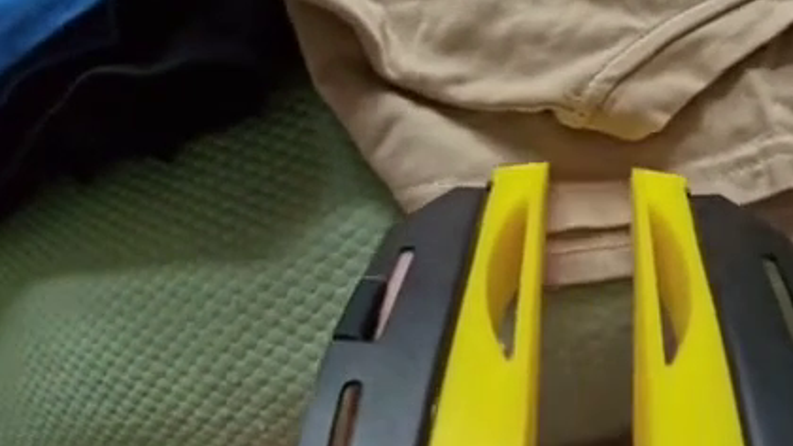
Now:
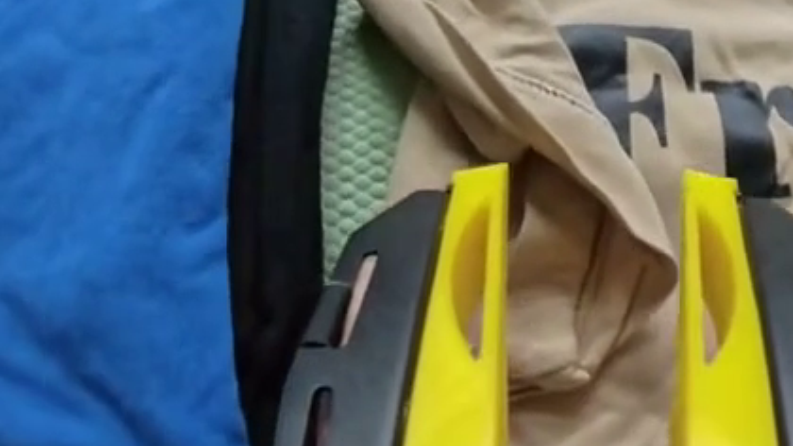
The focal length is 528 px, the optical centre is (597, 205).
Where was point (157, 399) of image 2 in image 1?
out of view
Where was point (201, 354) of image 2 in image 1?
out of view
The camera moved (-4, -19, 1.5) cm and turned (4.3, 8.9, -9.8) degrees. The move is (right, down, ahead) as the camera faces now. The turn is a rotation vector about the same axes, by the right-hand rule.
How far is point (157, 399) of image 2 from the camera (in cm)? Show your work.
Same point in image 1: out of view, so can't triangulate
Depth by eye ≈ 10.5 cm
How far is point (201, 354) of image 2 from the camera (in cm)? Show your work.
Same point in image 1: out of view, so can't triangulate
Depth by eye ≈ 11.4 cm
